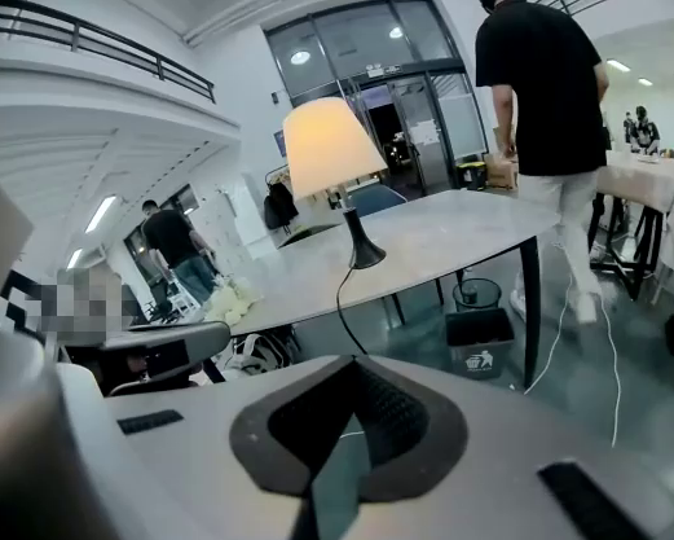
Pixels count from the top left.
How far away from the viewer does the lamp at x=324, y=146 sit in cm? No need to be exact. 32
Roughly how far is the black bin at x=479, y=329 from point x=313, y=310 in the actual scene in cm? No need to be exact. 77
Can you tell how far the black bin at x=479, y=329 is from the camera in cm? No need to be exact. 72
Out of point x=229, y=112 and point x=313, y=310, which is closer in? point x=313, y=310
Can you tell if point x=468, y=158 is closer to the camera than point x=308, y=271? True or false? False.
